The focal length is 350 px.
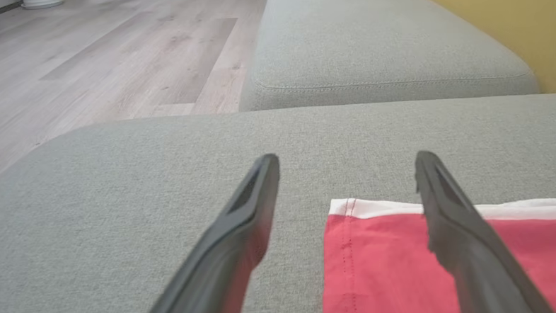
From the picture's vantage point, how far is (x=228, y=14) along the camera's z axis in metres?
2.408

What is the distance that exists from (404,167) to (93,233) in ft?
0.841

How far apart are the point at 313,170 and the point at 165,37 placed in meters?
1.986

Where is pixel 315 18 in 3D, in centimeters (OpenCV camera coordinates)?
(8.6, -32.7, 80.0)

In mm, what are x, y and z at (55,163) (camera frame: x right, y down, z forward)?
(-227, 6, 402)

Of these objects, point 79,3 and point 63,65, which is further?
point 79,3

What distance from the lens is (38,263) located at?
280 mm

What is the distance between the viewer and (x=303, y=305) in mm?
215

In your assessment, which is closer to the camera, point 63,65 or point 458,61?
point 458,61

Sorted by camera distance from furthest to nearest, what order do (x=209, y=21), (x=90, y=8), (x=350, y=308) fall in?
(x=90, y=8) → (x=209, y=21) → (x=350, y=308)

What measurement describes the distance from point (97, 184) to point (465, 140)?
1.165 ft

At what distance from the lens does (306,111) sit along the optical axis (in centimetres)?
43.9

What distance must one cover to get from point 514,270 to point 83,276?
0.273 meters

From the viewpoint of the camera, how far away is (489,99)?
0.414 meters

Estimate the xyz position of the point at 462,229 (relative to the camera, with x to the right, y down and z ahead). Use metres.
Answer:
(0.041, 0.017, 0.073)

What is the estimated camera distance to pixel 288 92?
1.915 ft

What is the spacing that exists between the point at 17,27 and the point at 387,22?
264.4 cm

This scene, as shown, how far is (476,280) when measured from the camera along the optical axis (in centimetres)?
6.4

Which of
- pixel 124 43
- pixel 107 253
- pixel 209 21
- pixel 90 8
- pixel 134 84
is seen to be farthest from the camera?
pixel 90 8

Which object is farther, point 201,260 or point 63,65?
point 63,65

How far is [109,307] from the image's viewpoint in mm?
238

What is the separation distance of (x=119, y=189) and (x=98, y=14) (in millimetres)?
2754

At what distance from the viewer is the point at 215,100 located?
4.361 feet
